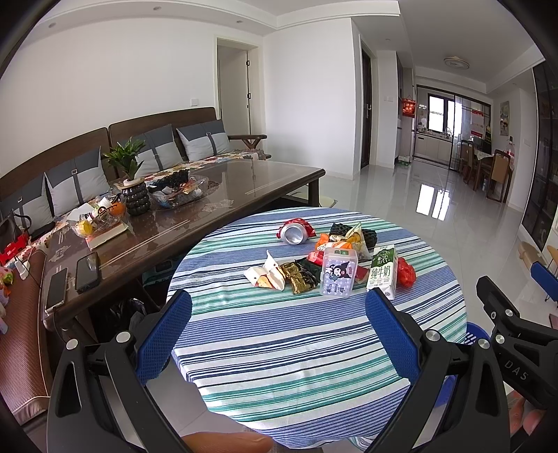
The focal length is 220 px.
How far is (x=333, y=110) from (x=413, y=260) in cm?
255.0

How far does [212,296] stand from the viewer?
15.15 inches

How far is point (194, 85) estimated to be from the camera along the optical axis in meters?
1.90

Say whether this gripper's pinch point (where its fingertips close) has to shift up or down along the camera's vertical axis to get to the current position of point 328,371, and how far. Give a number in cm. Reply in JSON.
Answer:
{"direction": "down", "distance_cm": 15.5}

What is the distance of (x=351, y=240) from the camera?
0.45 m

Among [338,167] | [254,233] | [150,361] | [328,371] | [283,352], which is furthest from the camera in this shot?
[338,167]

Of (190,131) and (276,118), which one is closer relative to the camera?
(190,131)

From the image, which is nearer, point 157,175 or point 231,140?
point 157,175

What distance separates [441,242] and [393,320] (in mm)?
1766

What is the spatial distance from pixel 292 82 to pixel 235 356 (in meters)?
3.18

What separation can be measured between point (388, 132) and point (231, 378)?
4.07 m

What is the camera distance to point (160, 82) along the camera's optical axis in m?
1.57

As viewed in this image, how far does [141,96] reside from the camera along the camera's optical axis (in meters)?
1.47

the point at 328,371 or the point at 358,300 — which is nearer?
the point at 328,371

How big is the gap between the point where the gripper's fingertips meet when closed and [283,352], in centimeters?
20.3

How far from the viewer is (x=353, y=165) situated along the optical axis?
255.5 centimetres

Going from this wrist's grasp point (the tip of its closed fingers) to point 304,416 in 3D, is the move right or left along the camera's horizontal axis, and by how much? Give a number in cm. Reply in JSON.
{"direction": "right", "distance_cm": 3.4}

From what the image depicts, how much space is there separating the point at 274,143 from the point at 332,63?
1.51 metres

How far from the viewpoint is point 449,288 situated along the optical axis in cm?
34.7

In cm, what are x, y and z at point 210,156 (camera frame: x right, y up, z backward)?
(-68.7, 79.4, -203.7)

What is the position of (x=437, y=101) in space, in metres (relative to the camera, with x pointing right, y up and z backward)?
(4.020, 3.321, -3.431)

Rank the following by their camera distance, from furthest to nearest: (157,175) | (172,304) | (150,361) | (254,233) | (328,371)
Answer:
(157,175) → (254,233) → (328,371) → (172,304) → (150,361)

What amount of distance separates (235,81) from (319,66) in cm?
140.7

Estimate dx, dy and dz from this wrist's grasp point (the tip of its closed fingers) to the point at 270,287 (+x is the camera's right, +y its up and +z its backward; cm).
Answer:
(-1.4, -6.8, -27.0)

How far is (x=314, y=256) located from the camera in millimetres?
428

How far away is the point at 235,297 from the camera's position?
1.247ft

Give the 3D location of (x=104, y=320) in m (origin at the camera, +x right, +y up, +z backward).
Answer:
(-0.620, -0.310, -0.532)
